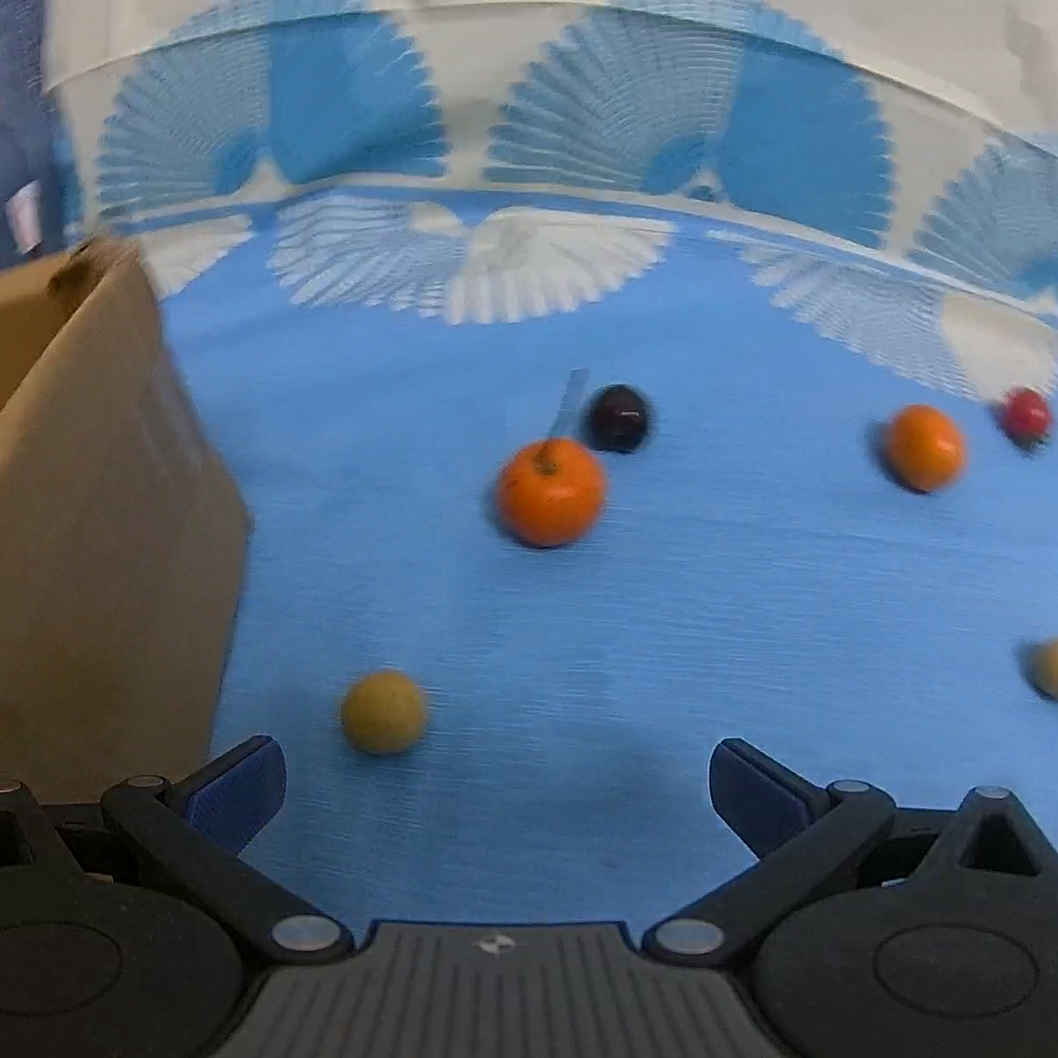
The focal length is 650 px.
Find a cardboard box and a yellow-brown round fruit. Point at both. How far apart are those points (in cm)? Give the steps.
Cardboard box: pixel (34, 528), depth ≈ 11.5 cm
Yellow-brown round fruit: pixel (385, 706), depth ≈ 19.3 cm
Gap in the image plane ≈ 8.3 cm
Depth gap = 19.3 - 11.5 = 7.8 cm
Straight-line distance = √(gap in the image plane² + depth gap²) = √(8.3² + 7.8²) = 11.4 cm
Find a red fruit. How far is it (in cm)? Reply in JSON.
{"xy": [1024, 413], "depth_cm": 25.6}
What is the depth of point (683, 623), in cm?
21.9
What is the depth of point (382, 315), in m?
0.318
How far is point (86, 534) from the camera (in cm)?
13.6
